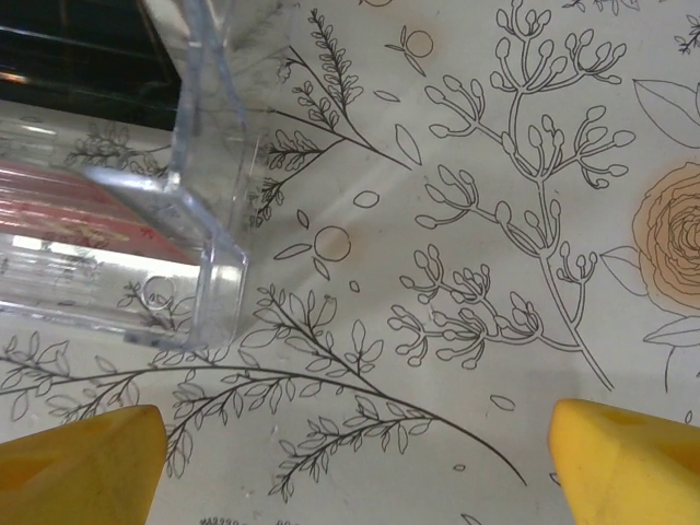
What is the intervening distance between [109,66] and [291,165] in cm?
4.9

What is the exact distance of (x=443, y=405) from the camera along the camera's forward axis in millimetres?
107

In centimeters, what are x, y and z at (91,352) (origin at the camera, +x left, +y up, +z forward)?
(6.3, -2.2, 10.2)

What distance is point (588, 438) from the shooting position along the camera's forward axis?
81mm

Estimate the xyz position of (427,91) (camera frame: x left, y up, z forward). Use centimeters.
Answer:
(-1.9, 4.3, 10.7)

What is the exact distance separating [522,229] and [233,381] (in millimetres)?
81

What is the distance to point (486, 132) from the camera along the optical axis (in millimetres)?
108

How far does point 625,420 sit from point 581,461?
12mm

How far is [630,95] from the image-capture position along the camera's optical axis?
110 millimetres

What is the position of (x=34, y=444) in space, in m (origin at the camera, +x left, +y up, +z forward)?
(0.055, -0.032, 0.073)

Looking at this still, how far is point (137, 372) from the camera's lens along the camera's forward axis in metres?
0.103

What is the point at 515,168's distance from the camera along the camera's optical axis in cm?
10.8

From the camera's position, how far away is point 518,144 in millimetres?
108

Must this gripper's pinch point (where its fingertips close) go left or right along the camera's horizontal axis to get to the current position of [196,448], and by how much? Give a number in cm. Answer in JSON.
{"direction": "left", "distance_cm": 4.0}

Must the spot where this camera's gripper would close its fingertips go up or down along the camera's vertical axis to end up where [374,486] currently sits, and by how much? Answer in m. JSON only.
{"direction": "down", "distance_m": 0.020}

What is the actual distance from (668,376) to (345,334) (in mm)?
85

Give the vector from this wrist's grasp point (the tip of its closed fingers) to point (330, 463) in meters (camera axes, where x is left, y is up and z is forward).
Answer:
(0.007, -0.014, 0.012)

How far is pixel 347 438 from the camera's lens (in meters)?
0.106

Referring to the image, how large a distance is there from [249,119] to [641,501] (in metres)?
0.106

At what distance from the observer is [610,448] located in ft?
0.243

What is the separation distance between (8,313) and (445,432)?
4.35 inches

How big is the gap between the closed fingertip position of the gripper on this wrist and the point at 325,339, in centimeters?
2.2
